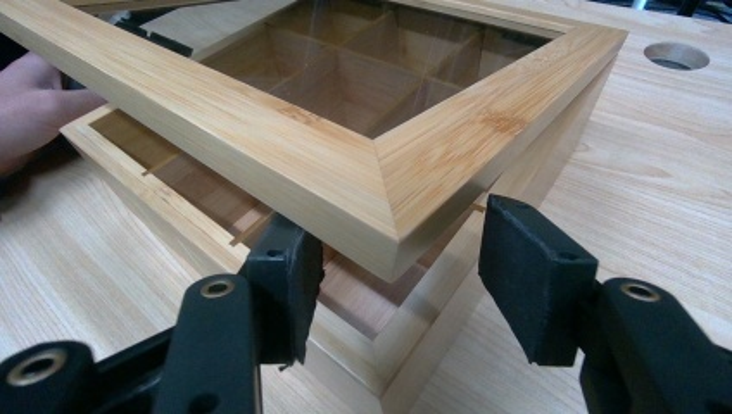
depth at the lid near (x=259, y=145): 9 cm.
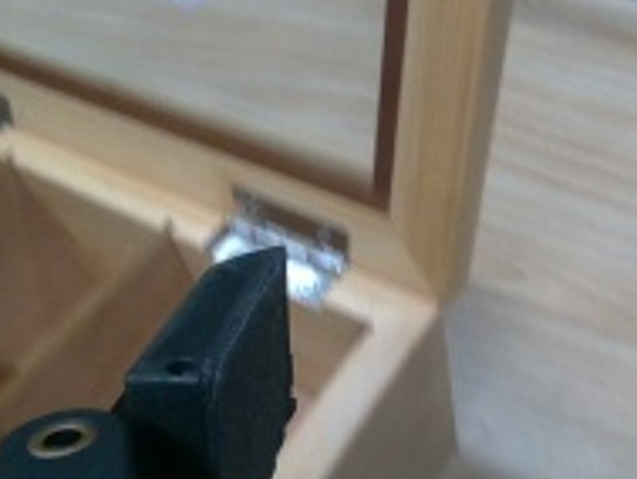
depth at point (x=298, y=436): 16 cm.
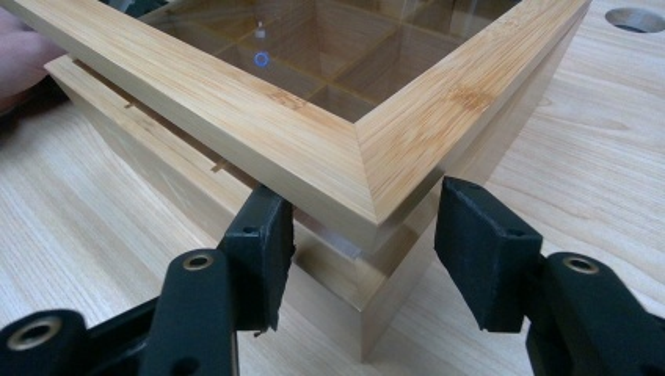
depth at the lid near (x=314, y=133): 9 cm.
